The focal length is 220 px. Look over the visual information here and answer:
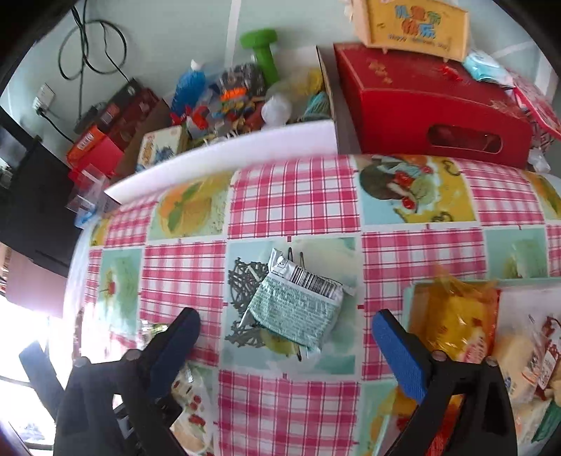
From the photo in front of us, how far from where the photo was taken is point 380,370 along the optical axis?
5.43 inches

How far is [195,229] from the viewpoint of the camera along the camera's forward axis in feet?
0.72

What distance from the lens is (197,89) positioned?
344mm

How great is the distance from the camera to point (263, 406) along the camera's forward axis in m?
0.15

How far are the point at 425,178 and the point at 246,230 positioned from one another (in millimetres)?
182

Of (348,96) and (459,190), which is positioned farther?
(348,96)

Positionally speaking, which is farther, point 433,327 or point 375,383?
point 375,383

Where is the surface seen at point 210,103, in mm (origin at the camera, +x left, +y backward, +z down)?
(147, -343, -288)

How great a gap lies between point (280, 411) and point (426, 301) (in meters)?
0.14

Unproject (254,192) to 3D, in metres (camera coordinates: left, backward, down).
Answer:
(0.030, -0.213, -0.056)

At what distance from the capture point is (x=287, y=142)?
21.2 cm

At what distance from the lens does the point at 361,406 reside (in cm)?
13.1

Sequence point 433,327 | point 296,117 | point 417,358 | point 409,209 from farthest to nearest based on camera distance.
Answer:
point 296,117
point 409,209
point 433,327
point 417,358

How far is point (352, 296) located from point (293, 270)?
5.4cm

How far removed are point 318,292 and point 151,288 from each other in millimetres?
195

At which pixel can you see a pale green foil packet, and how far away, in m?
(298,303), 0.148 m

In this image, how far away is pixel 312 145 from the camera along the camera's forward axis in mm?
213

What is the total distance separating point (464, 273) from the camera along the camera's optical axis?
0.14 meters
